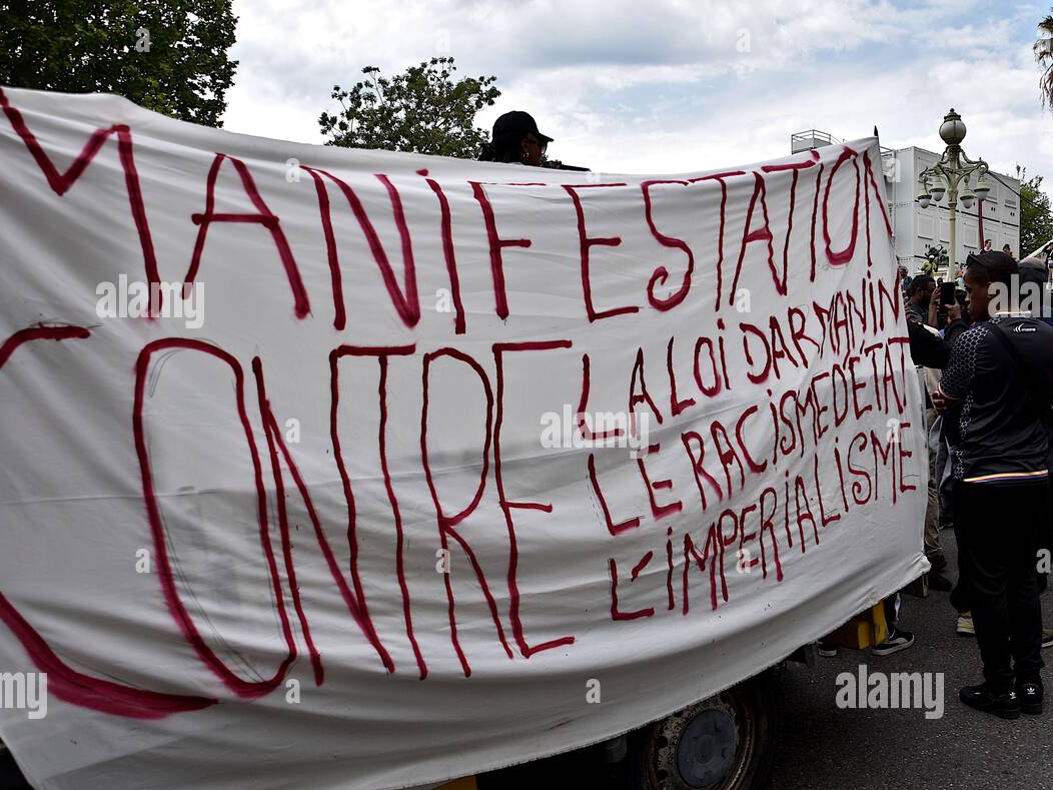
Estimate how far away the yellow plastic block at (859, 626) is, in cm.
370.2
